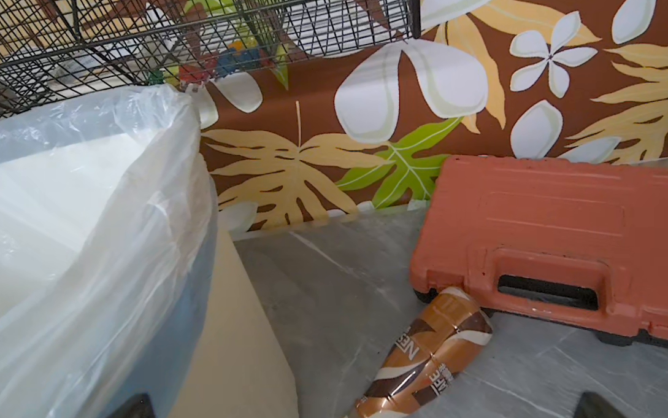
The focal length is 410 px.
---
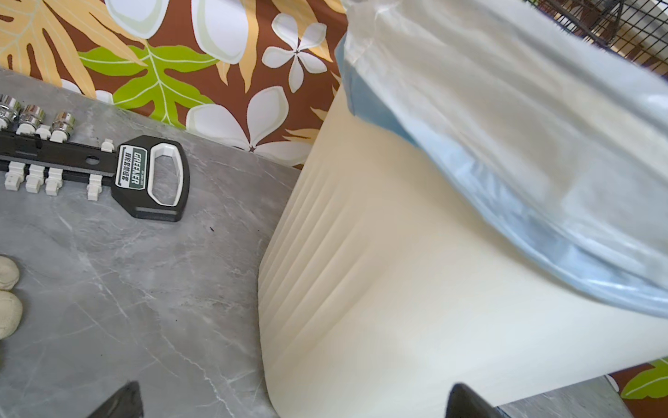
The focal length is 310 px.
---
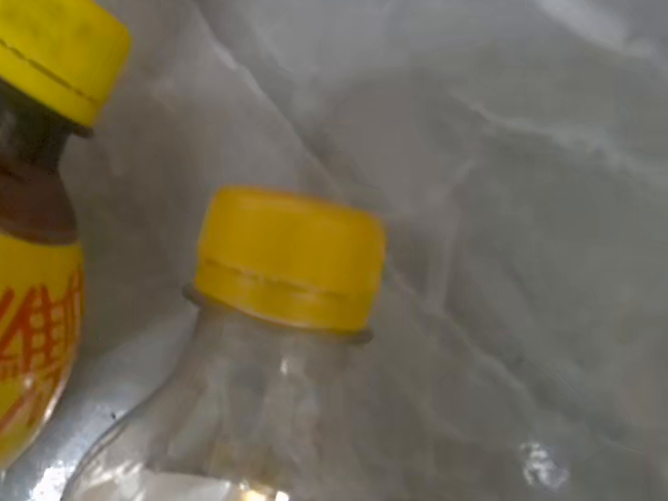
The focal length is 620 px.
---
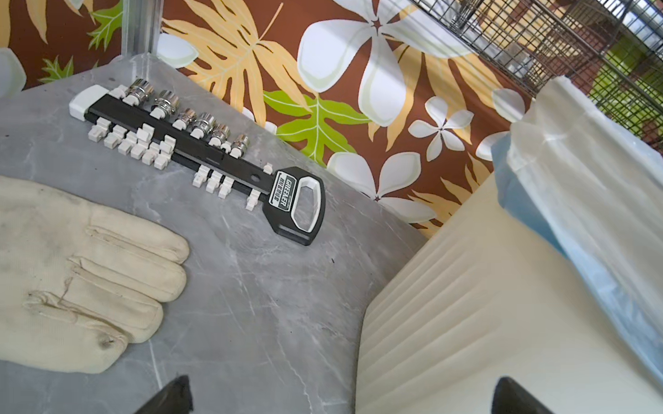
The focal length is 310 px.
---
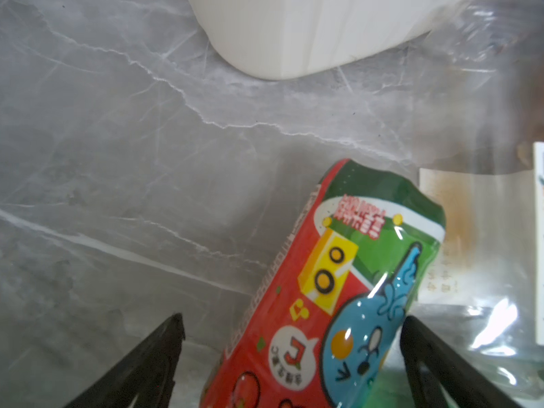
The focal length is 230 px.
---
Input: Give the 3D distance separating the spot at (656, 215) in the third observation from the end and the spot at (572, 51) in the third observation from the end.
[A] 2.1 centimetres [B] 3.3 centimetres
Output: [B]
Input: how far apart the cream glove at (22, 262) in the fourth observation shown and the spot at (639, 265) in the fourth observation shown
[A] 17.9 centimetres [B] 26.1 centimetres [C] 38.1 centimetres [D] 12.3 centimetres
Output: [C]
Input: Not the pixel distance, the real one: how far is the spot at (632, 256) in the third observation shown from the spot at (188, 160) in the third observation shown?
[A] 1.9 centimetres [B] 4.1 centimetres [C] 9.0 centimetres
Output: [C]
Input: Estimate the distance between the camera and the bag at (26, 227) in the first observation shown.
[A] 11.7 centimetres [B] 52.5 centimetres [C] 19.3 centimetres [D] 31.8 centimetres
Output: [D]
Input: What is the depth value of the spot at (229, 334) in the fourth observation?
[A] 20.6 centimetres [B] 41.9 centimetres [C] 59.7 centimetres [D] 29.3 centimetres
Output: [D]
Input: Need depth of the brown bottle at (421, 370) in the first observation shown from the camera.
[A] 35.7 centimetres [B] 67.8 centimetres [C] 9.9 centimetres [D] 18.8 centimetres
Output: [A]
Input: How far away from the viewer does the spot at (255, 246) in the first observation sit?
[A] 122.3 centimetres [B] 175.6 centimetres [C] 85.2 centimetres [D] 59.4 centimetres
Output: [D]
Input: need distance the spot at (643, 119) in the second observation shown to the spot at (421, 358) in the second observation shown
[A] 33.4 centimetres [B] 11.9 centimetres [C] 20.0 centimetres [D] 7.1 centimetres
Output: [B]
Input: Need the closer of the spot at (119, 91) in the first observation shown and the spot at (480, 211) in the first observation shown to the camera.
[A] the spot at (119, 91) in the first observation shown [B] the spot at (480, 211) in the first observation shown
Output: [A]
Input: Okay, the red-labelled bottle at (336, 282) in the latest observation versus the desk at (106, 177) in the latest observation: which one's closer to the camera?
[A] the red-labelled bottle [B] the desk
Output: [A]
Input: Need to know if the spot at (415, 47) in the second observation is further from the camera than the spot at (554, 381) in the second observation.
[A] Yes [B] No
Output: [B]
